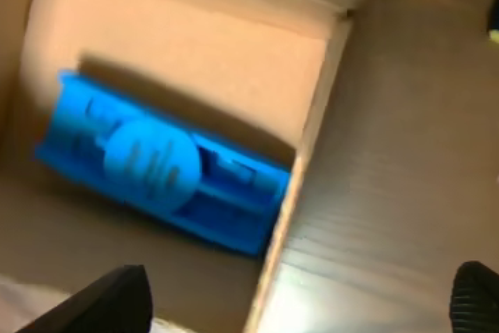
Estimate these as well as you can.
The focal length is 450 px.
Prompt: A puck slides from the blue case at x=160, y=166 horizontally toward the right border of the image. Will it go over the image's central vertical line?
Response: Yes.

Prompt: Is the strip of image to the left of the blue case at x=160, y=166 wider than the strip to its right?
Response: No.

